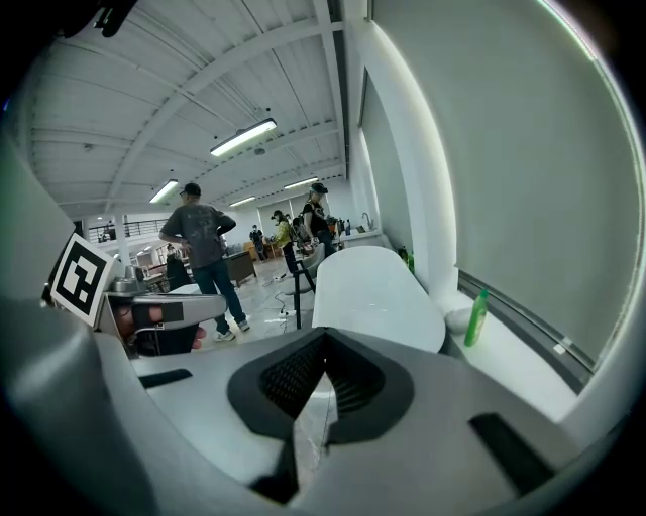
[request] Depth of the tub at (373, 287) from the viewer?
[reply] Roughly 129.2 cm from the viewpoint.
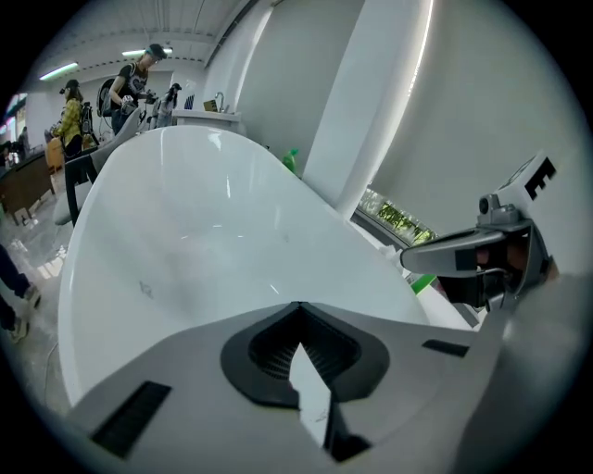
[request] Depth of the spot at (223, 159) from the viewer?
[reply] Roughly 65.2 cm from the viewpoint.
